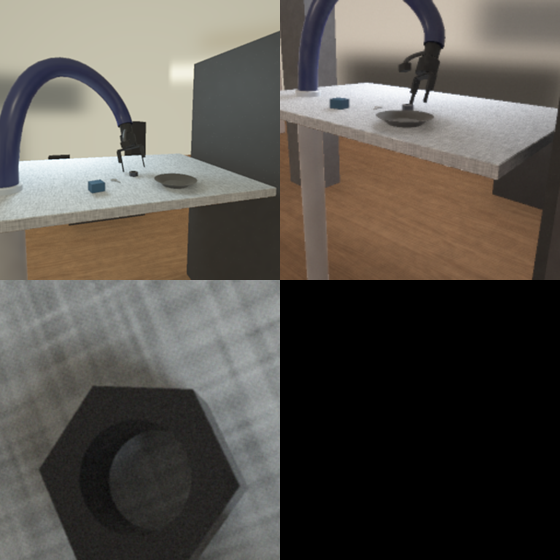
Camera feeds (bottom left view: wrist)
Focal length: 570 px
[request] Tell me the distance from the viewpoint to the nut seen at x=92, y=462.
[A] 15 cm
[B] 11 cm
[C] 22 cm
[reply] [B] 11 cm
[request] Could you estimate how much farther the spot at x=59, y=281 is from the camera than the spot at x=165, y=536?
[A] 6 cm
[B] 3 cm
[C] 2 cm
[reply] [B] 3 cm
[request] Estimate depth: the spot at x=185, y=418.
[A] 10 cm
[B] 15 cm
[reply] [A] 10 cm
